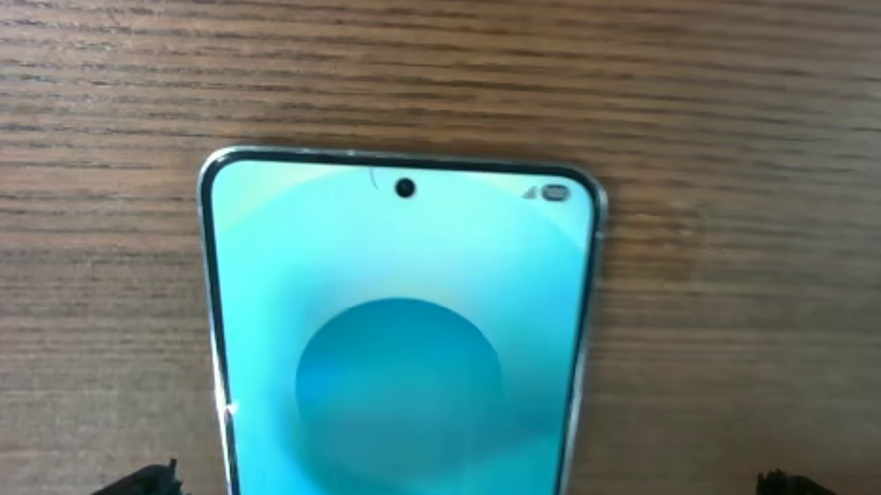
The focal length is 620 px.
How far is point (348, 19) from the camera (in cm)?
10.6
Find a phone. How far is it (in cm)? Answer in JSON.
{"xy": [399, 264], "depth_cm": 11.2}
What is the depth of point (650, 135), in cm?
11.7
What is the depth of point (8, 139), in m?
0.107
